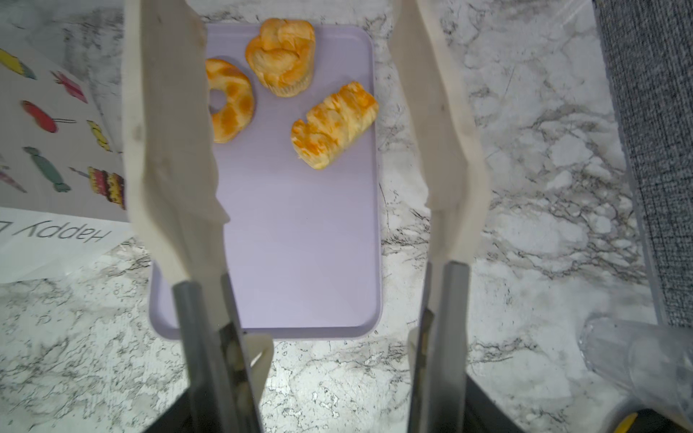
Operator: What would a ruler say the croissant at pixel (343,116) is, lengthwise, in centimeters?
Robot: Roughly 11.1 centimeters
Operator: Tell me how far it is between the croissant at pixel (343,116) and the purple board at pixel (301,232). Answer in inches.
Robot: Roughly 5.4 inches
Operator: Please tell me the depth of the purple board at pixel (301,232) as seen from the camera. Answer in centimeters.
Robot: Roughly 29.9 centimeters
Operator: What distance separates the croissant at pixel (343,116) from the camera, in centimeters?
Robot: Roughly 28.2 centimeters
